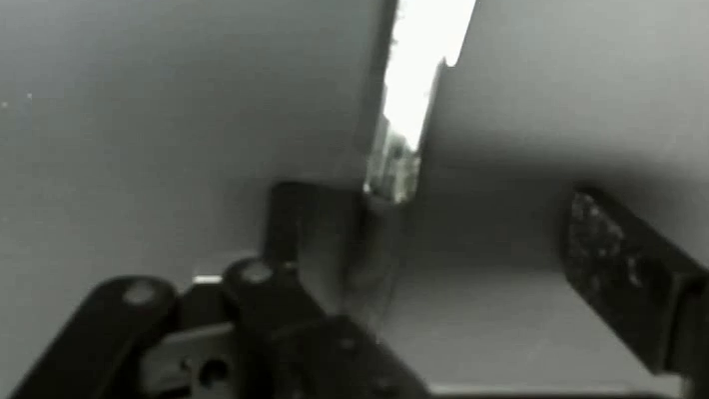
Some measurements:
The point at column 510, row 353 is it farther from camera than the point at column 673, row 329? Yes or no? yes
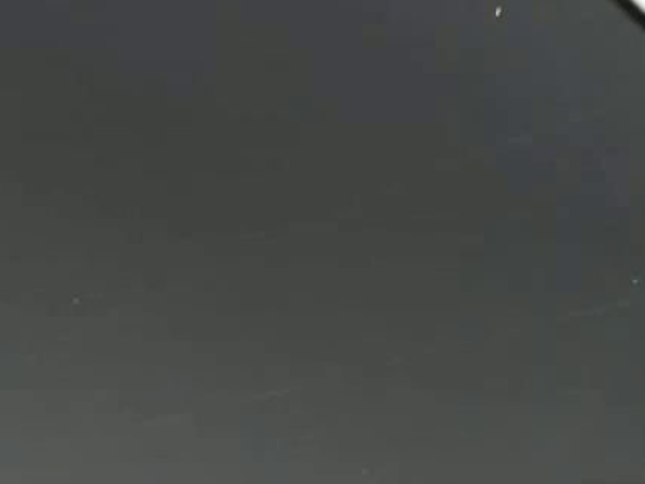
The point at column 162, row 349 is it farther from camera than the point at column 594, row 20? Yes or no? yes
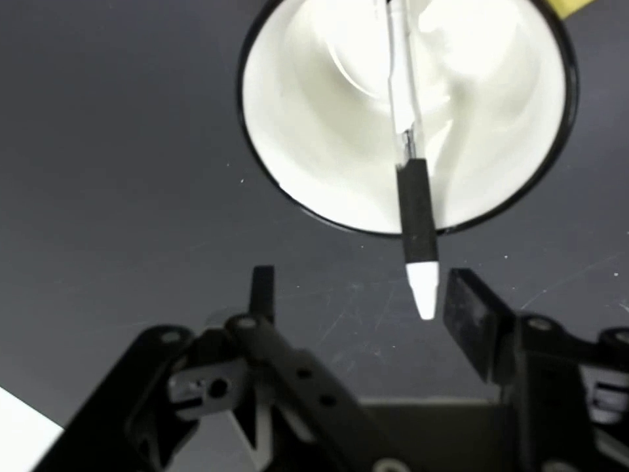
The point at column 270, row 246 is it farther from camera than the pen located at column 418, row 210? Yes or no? yes
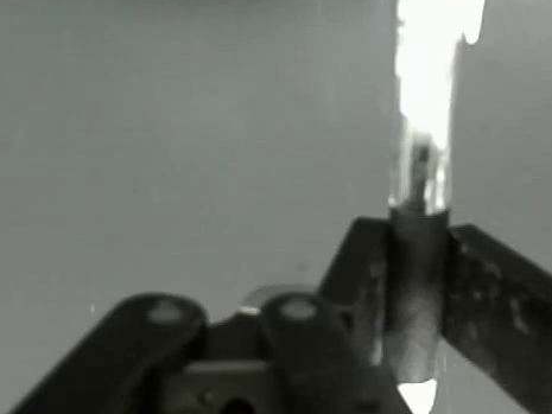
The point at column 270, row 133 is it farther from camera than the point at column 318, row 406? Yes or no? yes
